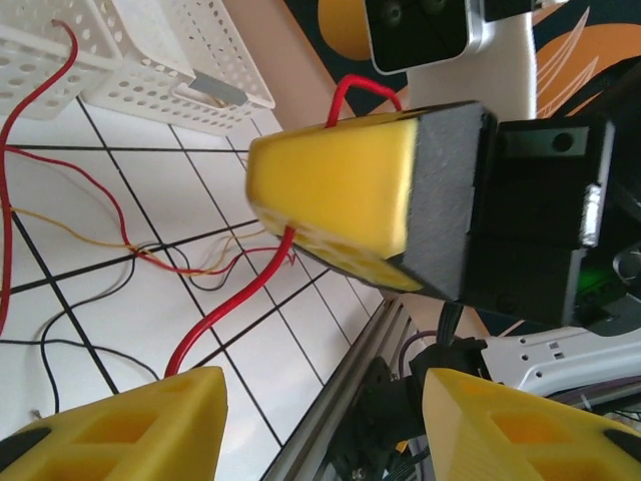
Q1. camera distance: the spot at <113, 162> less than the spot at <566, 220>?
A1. Nope.

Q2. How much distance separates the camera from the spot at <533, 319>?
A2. 12 centimetres.

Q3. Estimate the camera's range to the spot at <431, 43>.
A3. 14 centimetres.

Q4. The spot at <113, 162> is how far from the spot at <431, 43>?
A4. 30 centimetres.

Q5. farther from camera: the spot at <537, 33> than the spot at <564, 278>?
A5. Yep.

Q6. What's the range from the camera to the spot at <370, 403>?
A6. 43 centimetres.

